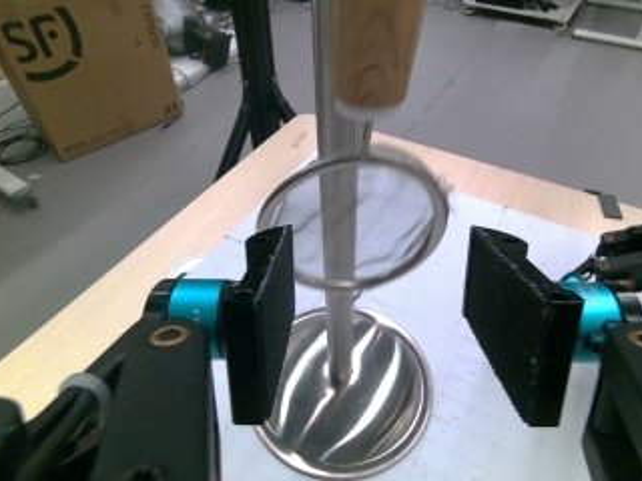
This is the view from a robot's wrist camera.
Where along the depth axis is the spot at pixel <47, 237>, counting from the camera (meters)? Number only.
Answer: 1.356
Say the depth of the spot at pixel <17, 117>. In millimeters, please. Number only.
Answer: 1868
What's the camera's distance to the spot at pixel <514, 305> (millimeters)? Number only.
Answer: 83
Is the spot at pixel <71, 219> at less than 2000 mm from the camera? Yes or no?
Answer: yes
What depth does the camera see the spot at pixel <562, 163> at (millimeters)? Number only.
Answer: 1597
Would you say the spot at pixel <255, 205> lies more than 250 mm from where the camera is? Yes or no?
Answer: yes
